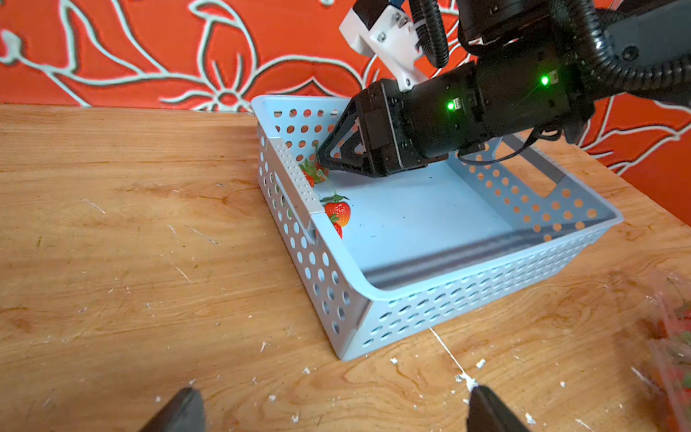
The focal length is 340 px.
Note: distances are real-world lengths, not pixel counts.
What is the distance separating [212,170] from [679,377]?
417 millimetres

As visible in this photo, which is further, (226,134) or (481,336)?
(226,134)

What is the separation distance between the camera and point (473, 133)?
0.781ft

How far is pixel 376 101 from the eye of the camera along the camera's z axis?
0.25 m

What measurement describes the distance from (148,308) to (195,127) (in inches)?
8.67

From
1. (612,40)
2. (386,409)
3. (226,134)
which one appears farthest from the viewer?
(226,134)

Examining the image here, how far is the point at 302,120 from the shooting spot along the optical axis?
324 mm

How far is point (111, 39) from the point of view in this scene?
0.35 m

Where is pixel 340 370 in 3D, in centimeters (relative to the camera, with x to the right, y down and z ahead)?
(-0.3, 9.6, 23.1)

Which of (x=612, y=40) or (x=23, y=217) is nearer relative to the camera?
(x=612, y=40)

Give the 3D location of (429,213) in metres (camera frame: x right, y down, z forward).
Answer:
(0.092, -0.003, 0.379)

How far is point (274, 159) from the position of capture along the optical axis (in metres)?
0.25

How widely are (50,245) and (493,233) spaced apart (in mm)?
399

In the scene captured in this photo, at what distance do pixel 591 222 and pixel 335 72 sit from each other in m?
0.35

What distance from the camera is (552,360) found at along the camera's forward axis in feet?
0.94

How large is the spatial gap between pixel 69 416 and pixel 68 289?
7.9cm

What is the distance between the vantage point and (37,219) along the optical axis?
0.25 metres

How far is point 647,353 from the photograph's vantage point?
0.32 metres

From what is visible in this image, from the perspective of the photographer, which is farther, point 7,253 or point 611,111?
point 611,111

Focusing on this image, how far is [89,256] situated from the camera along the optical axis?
9.38 inches

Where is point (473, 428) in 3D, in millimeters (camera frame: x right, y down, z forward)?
(34, 53, 94)

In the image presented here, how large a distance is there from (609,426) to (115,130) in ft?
1.60

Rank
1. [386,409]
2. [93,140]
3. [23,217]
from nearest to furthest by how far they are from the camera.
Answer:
[386,409], [23,217], [93,140]
